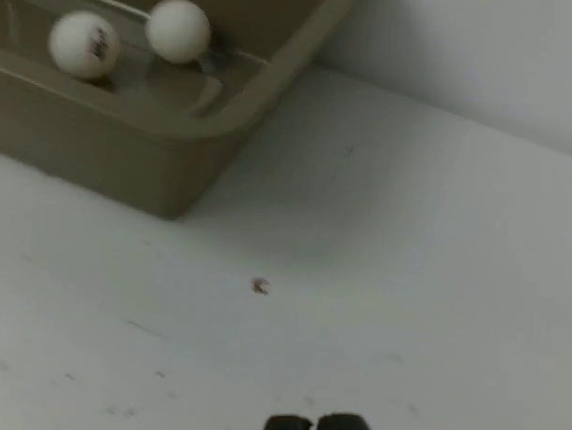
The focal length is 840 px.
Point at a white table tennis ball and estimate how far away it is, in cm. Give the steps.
Location: (177, 26)
Edges: (149, 20), (209, 42)
Size in pixels = sqrt((209 - 149)**2 + (42 - 20)**2) = 64 px
Actual size ~ 3.9 cm
Distance from the camera = focal length * actual size / size in pixels = 840 * 3.9 / 64 = 51.2 cm
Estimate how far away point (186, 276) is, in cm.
43.5
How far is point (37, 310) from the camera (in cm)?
40.6
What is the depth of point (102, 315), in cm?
41.0
